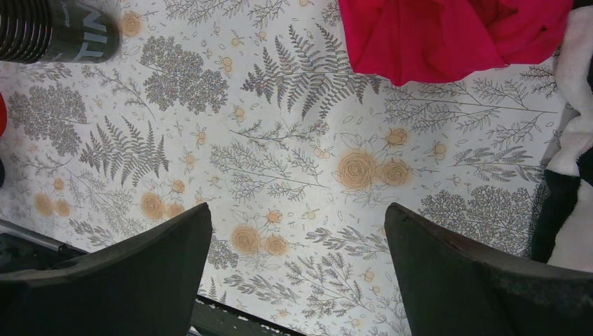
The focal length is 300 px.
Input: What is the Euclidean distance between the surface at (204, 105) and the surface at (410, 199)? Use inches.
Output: 10.5
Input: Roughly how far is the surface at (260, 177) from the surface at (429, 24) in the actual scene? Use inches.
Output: 9.4
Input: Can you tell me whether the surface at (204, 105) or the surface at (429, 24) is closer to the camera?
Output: surface at (429, 24)
